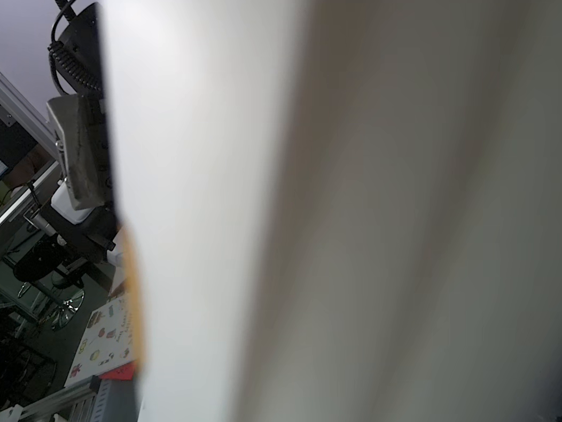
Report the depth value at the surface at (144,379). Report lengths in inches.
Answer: 6.8 inches
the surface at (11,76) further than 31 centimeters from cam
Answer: yes
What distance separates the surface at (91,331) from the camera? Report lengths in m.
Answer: 0.932 meters
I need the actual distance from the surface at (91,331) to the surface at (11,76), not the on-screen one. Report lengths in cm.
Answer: 65.6 centimeters
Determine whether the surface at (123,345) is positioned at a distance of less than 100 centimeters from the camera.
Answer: yes
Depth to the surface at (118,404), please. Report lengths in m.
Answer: 0.073 meters
